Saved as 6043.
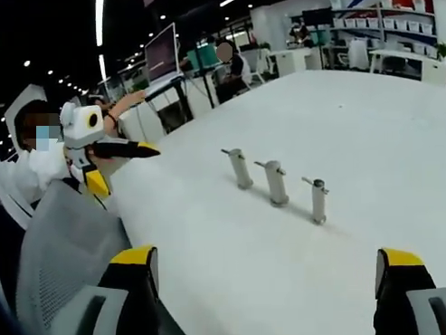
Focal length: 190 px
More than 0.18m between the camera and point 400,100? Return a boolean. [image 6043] true
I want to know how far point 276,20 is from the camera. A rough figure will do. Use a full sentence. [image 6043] From the lens, point 276,20 is about 4.16m away.
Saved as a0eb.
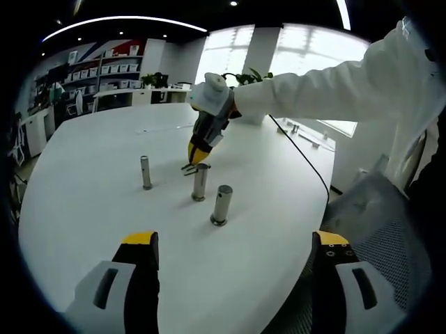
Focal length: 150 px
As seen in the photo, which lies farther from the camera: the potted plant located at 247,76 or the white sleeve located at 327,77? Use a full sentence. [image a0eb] Comparing the white sleeve located at 327,77 and the potted plant located at 247,76, the more distant object is the potted plant.
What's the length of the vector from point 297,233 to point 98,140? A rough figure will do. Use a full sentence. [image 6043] The distance separating point 297,233 and point 98,140 is roughly 0.36m.
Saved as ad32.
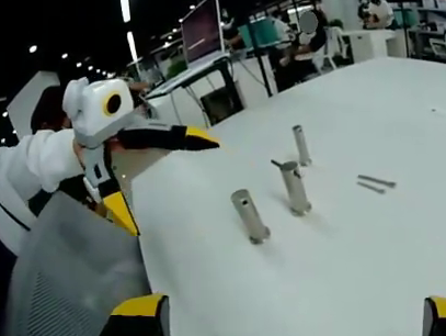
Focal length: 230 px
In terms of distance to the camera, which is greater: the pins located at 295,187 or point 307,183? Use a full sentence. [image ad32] Depth comparison of the pins located at 295,187 and point 307,183: the farther is point 307,183.
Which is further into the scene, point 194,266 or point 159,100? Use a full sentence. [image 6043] Of point 194,266 and point 159,100, the one with the larger depth is point 159,100.
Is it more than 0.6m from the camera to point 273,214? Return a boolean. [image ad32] false
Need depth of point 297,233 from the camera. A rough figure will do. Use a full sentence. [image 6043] The distance between the lens and point 297,233 is 0.21m.
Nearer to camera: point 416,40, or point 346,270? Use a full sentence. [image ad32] Comparing point 416,40 with point 346,270, the nearer to the camera is point 346,270.
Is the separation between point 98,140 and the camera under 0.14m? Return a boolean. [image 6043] false
